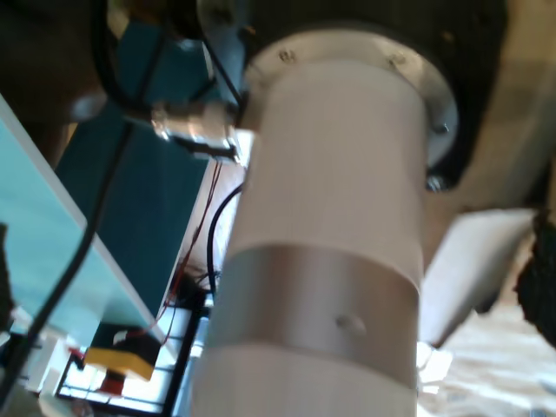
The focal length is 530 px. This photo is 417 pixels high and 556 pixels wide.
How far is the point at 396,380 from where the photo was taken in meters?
0.19

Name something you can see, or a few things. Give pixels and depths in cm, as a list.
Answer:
- white arm segment (330, 261): 20.2 cm

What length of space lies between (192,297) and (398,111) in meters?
2.76

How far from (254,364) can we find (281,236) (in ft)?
0.17

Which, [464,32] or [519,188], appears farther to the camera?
[519,188]

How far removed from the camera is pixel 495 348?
1.255 feet

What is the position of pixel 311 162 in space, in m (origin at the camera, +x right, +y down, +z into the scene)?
(0.015, -0.021, 0.228)

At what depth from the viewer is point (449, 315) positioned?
0.33 meters

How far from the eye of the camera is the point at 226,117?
28.1 centimetres

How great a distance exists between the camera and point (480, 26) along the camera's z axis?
24.6 cm

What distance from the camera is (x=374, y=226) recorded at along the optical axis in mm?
214

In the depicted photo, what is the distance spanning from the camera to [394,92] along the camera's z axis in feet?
0.83

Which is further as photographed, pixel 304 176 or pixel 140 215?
pixel 140 215

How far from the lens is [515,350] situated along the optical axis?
0.39 m

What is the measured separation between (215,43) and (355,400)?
0.19 m

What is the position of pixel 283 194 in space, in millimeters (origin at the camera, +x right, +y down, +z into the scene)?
(3, -8, 224)

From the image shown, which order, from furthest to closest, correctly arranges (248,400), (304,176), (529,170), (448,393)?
(448,393) → (529,170) → (304,176) → (248,400)

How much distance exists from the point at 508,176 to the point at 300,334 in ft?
0.70
